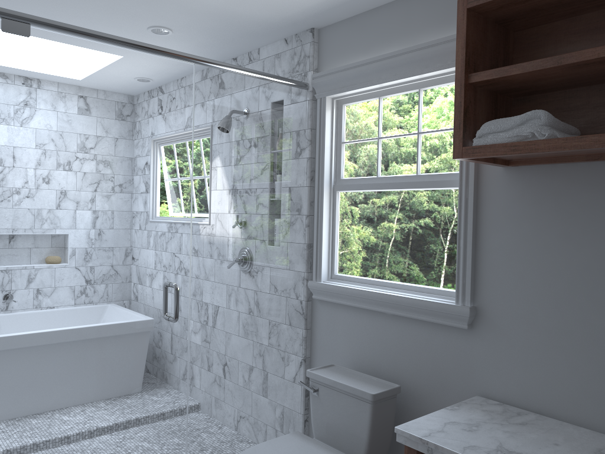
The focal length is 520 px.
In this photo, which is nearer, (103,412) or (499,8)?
(499,8)

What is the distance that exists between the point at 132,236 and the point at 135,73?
6.94 feet

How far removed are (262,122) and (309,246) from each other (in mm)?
3969

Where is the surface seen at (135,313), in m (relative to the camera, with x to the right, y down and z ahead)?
(-1.81, 0.93, 5.65)

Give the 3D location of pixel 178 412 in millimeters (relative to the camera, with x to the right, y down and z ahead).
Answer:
(-1206, 1796, 5082)

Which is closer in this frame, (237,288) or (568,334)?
(568,334)

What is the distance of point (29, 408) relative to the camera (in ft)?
14.9

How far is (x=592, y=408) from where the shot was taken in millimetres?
1855

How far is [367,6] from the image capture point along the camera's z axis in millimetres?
2624

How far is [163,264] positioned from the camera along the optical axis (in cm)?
601

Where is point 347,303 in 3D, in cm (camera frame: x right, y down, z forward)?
(24, 40, 273)

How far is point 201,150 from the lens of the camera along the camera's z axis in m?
6.63

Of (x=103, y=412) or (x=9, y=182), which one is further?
(x=9, y=182)

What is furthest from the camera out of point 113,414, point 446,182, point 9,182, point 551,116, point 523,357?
point 9,182

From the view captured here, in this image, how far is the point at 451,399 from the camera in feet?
7.51

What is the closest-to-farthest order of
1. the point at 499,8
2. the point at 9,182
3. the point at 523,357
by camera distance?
the point at 499,8
the point at 523,357
the point at 9,182

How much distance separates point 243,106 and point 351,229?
8746 mm

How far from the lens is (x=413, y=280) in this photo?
1421 cm

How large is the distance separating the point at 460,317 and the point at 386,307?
0.42m

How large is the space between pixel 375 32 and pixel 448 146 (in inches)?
495

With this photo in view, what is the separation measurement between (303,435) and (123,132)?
5.56 meters

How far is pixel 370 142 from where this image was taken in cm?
1542

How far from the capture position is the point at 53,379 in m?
4.71
